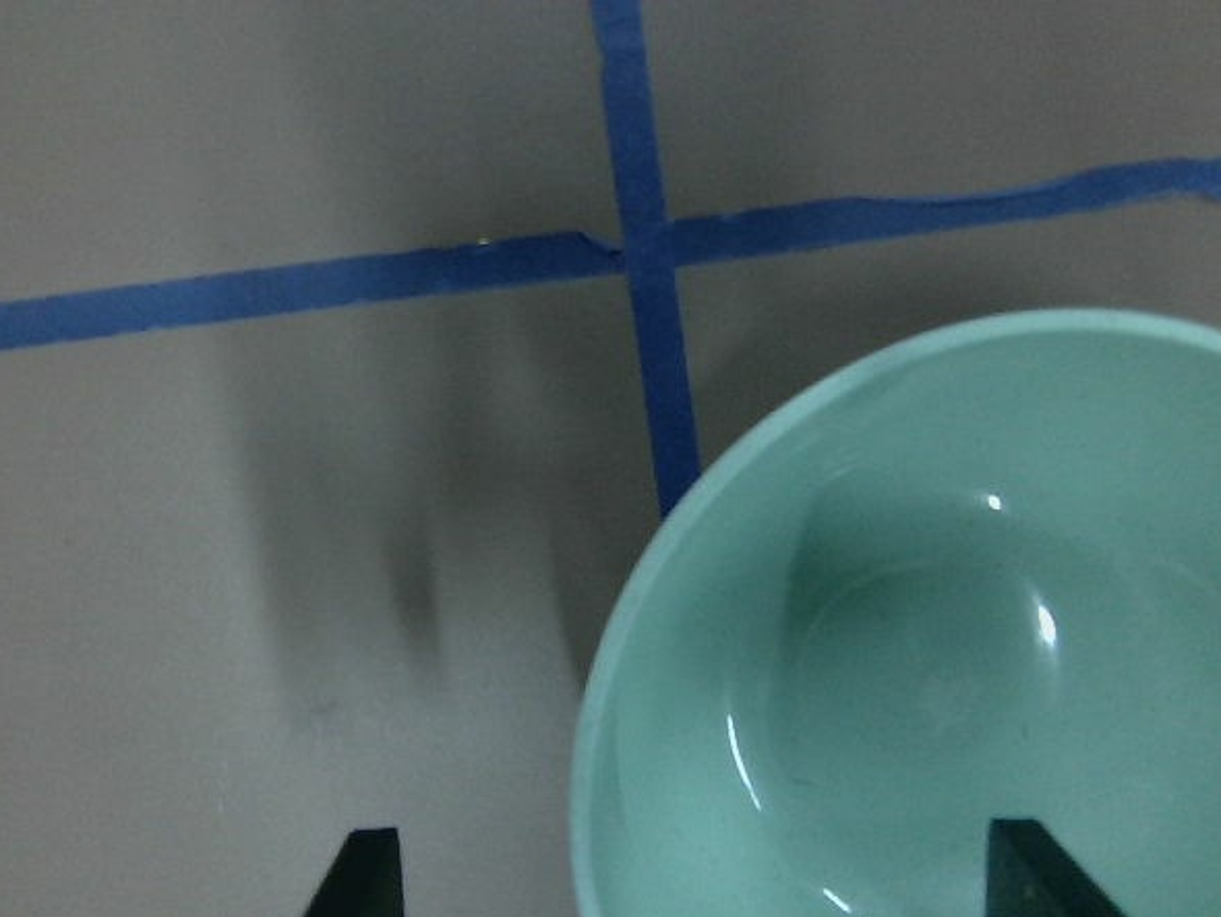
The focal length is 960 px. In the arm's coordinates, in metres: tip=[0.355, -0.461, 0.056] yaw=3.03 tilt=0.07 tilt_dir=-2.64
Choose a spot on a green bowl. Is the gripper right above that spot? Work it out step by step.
Green bowl: at (961, 599)
Going straight down, the gripper lands at: (674, 798)
Offset right in the picture ≈ 0.063 m
Offset up in the picture ≈ 0.032 m
Picture right, in the arm's axes = (cos(yaw), sin(yaw)) = (cos(3.03), sin(3.03)) = (-0.994, 0.111)
Picture up, in the arm's axes = (-sin(yaw), cos(yaw)) = (-0.111, -0.994)
Move = offset right · picture right + offset up · picture up = 0.063 · (-0.994, 0.111) + 0.032 · (-0.111, -0.994) = (-0.066, -0.025) m
Goal = tip + move = (0.355, -0.461) + (-0.066, -0.025) = (0.289, -0.486) m
Distance to move = √((-0.066)² + (-0.025)²) = 0.071 m
Lined up (within 0.02 m)? 0.071 ≥ 0.02, so no
